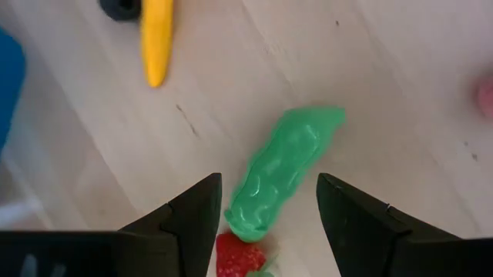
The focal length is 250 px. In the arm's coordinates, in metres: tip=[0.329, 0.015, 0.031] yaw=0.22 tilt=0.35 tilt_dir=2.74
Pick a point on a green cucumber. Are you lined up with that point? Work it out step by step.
Green cucumber: pixel (281, 173)
Spot straight below the gripper: (276, 177)
Offset right in the picture ≈ 0.004 m
Offset up in the picture ≈ 0.002 m
Picture right, in the arm's axes = (cos(yaw), sin(yaw)) = (cos(0.22), sin(0.22)) = (0.976, 0.218)
Picture up, in the arm's axes = (-sin(yaw), cos(yaw)) = (-0.218, 0.976)
Move = offset right × picture right + offset up × picture up = 0.004 × (0.976, 0.218) + 0.002 × (-0.218, 0.976) = (0.003, 0.003) m
New position = tip + move = (0.329, 0.015) + (0.003, 0.003) = (0.332, 0.018) m
Distance to move = √(0.003² + 0.003²) = 0.004 m
Lined up (within 0.02 m)? 0.004 < 0.02, so yes
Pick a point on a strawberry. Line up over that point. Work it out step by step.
Strawberry: pixel (239, 255)
Spot straight below the gripper: (276, 177)
Offset right in the picture ≈ -0.020 m
Offset up in the picture ≈ -0.050 m
Picture right, in the arm's axes = (cos(yaw), sin(yaw)) = (cos(0.22), sin(0.22)) = (0.976, 0.218)
Picture up, in the arm's axes = (-sin(yaw), cos(yaw)) = (-0.218, 0.976)
Move = offset right × picture right + offset up × picture up = -0.020 × (0.976, 0.218) + (-0.050) × (-0.218, 0.976) = (-0.009, -0.053) m
New position = tip + move = (0.329, 0.015) + (-0.009, -0.053) = (0.320, -0.038) m
Distance to move = √((-0.009)² + (-0.053)²) = 0.054 m
Lined up to begin with (within 0.02 m)? 0.054 ≥ 0.02, so no
